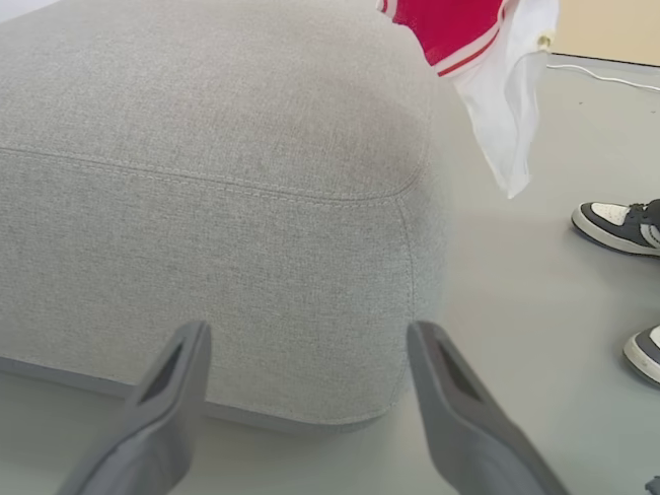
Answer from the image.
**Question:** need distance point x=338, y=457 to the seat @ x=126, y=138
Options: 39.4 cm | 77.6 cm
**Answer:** 39.4 cm

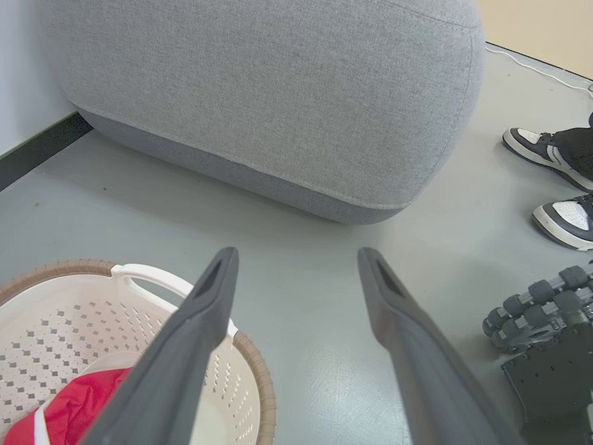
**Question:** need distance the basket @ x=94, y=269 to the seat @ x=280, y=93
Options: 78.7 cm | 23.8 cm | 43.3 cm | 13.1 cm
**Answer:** 23.8 cm

